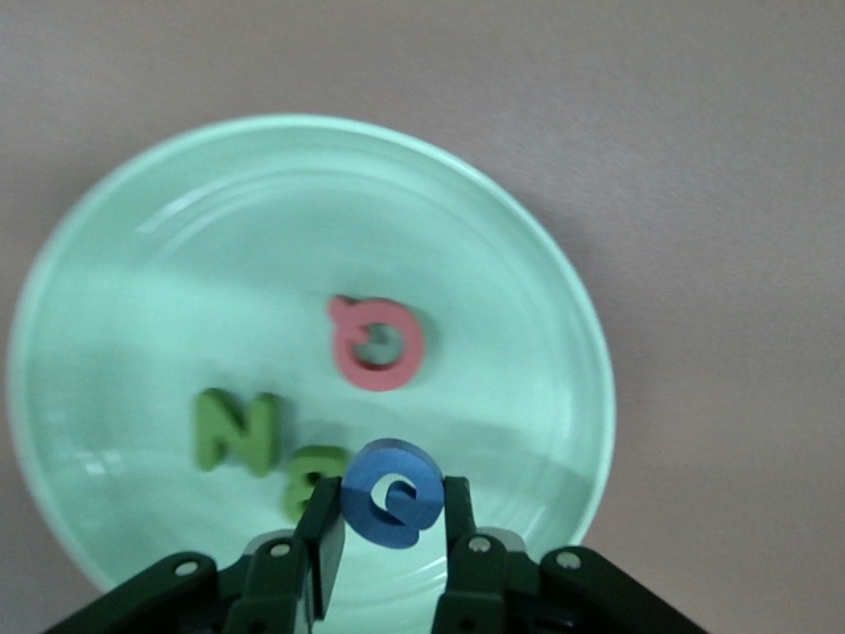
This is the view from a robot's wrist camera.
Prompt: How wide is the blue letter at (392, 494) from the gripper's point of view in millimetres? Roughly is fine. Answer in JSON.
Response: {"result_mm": 29}

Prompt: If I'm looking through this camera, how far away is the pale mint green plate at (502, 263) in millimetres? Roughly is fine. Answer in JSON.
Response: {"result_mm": 171}

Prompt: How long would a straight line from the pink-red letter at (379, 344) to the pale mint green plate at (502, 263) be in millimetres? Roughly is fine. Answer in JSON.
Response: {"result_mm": 52}

